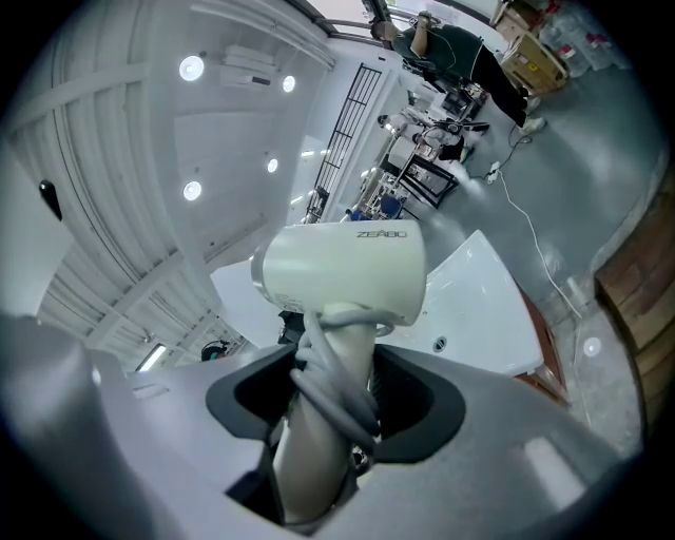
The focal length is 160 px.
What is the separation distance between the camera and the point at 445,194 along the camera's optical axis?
76.47 inches

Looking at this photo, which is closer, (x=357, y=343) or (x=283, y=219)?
(x=357, y=343)

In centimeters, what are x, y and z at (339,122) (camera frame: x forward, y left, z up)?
(446.6, -15.9, 500.6)

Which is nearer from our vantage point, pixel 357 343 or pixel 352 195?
pixel 357 343

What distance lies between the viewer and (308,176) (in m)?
7.280

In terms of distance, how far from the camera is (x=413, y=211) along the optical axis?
10.461 ft

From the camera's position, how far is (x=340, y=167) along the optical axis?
5.348 m

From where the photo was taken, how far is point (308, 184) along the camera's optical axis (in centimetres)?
762.9

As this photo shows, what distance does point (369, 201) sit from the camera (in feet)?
21.647

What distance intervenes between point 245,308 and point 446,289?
360.3cm

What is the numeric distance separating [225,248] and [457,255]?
25.499 ft

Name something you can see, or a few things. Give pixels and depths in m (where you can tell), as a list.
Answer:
- hair dryer [342,269]: 0.097 m
- grey cord [336,380]

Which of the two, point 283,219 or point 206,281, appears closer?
point 206,281

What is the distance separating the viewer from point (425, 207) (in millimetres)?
2584

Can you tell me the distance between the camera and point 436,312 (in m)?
0.418

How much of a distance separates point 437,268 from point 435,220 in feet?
5.955

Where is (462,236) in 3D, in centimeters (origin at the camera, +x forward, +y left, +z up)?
(116.2, -111.7, 25.4)

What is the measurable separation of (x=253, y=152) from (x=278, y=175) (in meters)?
1.904
